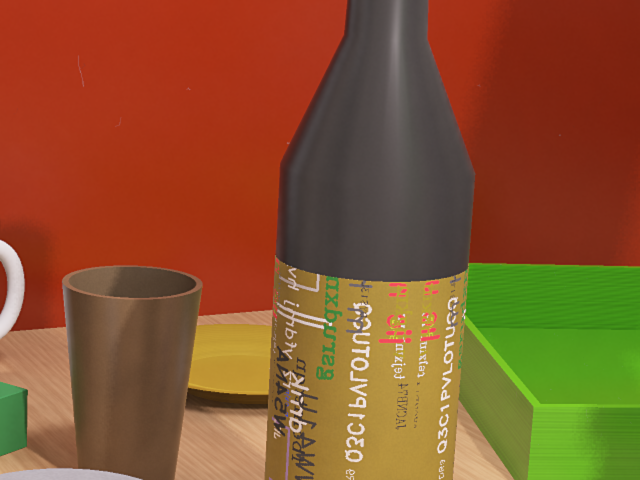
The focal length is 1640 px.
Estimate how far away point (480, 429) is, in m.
0.911
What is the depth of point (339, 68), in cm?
61.6
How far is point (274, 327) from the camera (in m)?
0.640
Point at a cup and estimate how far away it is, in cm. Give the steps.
Pixel: (130, 365)
Edge pixels: (69, 361), (188, 378)
Size in the image = √((188 − 69)² + (378 − 361)²) = 120 px
Actual size ≈ 5.8 cm
Depth = focal length × actual size ÷ size in the image = 1640 × 5.8 ÷ 120 = 79.3 cm
